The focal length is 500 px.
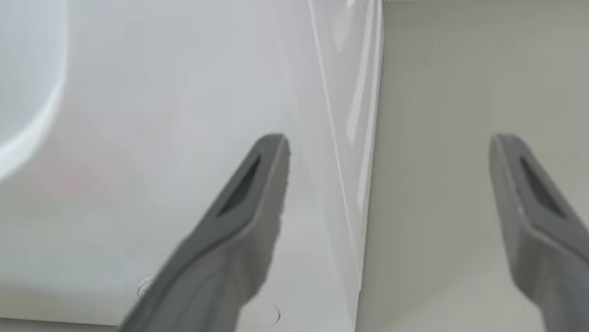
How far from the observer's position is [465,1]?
2.652ft

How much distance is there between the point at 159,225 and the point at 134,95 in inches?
4.78

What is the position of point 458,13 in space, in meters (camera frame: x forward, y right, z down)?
(0.794, 0.270, -0.254)

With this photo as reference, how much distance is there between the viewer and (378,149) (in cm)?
64.6

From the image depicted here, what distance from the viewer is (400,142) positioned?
64.5 centimetres

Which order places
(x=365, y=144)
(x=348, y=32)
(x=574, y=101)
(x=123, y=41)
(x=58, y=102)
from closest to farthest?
(x=123, y=41) → (x=58, y=102) → (x=348, y=32) → (x=365, y=144) → (x=574, y=101)

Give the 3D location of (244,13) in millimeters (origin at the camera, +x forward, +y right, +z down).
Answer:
(202, -20, -61)

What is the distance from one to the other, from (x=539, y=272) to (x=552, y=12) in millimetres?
809

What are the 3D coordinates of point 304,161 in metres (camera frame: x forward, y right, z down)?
(0.275, 0.006, -0.003)

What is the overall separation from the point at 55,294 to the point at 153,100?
29.1 centimetres

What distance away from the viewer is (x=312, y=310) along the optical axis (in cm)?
42.9

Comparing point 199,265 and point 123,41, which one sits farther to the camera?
point 123,41

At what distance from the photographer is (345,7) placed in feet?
1.270

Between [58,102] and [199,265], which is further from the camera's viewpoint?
[58,102]

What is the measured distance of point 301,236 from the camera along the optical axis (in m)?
0.337

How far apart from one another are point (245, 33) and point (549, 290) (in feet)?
0.536

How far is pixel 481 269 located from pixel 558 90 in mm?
301

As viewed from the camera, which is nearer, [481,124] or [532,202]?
[532,202]

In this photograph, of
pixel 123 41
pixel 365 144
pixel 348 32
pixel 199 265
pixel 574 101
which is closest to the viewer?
pixel 199 265

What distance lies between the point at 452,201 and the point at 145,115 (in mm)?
403

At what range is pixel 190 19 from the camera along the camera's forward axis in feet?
0.689

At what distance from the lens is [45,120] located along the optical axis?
0.931 ft

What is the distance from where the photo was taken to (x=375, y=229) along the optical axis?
56.9 cm
